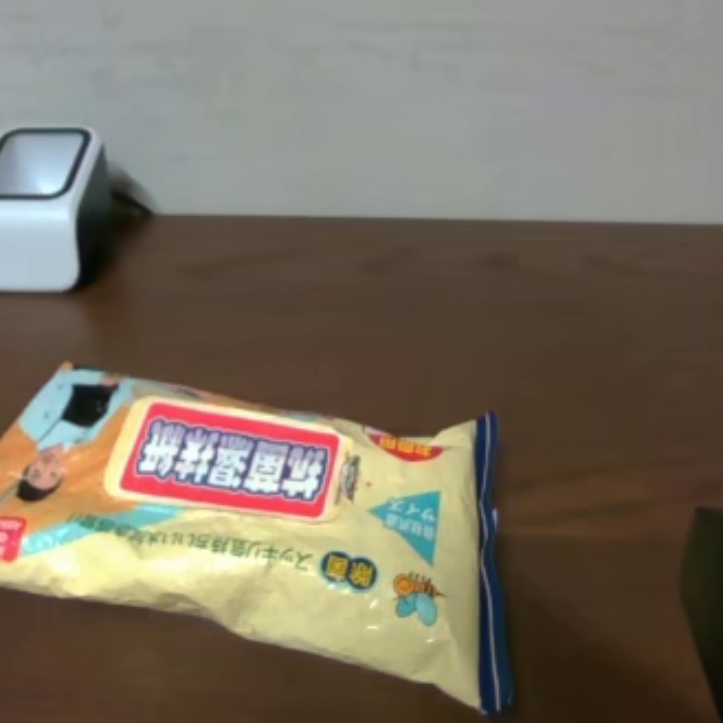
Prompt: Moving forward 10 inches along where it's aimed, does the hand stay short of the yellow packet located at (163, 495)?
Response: no

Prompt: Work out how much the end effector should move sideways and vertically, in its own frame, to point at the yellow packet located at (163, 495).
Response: left 2.1 inches; down 4.0 inches

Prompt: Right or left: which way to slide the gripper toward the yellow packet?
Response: left

